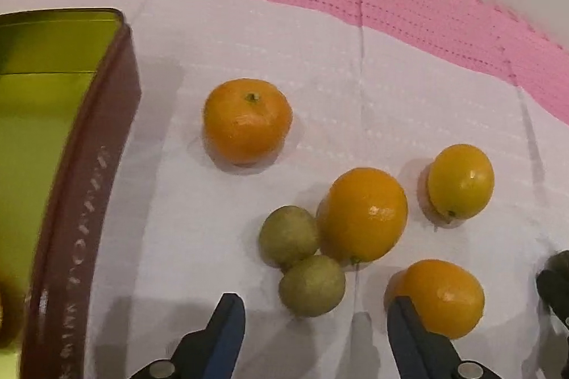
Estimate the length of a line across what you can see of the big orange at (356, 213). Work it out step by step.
Actual size ≈ 3.5 cm
Endpoints: (326, 196), (399, 238)
Size in the image = sqrt((399 - 326)^2 + (238 - 196)^2) = 84 px
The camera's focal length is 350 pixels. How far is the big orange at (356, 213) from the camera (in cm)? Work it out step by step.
Depth = focal length * actual size / size in the image = 350 * 3.5 / 84 = 14.6 cm
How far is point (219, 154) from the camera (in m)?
0.161
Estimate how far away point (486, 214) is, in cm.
18.9
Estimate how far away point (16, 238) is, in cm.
11.7
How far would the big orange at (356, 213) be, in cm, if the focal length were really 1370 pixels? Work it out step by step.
Depth = focal length * actual size / size in the image = 1370 * 3.5 / 84 = 57.1 cm
